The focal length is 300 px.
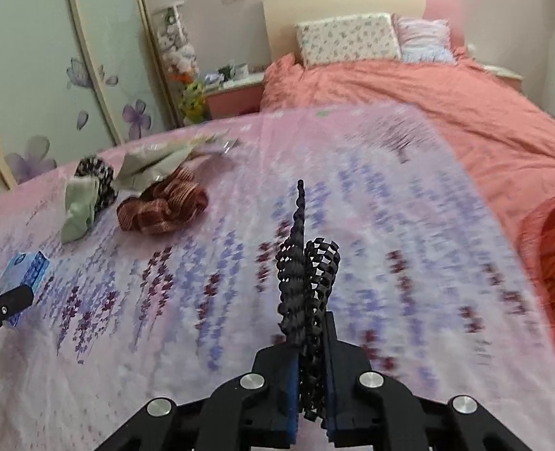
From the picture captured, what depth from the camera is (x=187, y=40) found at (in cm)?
186.1

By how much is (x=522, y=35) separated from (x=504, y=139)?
2.115 metres

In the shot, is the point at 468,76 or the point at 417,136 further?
the point at 468,76

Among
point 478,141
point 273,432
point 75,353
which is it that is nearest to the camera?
point 273,432

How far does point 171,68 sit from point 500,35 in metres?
2.721

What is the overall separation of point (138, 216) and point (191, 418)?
8.61 inches

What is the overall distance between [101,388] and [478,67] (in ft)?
7.763

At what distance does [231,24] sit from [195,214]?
7.295 ft

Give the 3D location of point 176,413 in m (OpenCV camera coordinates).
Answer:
(-0.027, 0.047, 0.063)

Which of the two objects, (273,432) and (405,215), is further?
(405,215)

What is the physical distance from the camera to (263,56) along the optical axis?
2040 millimetres

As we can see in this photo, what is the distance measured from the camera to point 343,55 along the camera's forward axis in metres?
1.743

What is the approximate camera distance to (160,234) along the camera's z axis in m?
0.269

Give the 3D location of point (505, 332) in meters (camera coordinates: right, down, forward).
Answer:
(0.135, 0.062, 0.134)

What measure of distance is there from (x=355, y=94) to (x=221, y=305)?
1.346m

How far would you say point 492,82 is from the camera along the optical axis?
1342 millimetres

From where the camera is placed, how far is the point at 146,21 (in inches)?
70.29

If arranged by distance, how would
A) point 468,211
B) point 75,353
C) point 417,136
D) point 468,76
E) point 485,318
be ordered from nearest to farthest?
point 485,318
point 75,353
point 468,211
point 417,136
point 468,76

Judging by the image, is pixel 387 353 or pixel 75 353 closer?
pixel 387 353

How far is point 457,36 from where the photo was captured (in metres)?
1.699

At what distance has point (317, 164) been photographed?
30.9cm

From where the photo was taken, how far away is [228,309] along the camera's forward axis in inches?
7.52

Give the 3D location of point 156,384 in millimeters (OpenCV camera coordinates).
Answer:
(-77, 94, 156)
